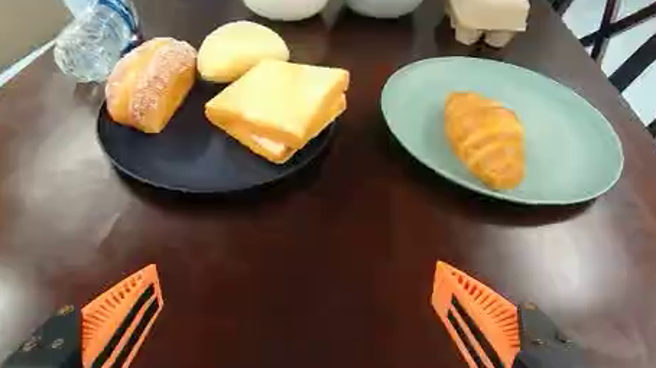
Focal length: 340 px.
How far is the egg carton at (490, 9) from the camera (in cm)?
48.5
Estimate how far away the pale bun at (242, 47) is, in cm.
40.8
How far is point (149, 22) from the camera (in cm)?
52.5
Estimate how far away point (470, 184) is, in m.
0.32
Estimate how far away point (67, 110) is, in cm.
38.6
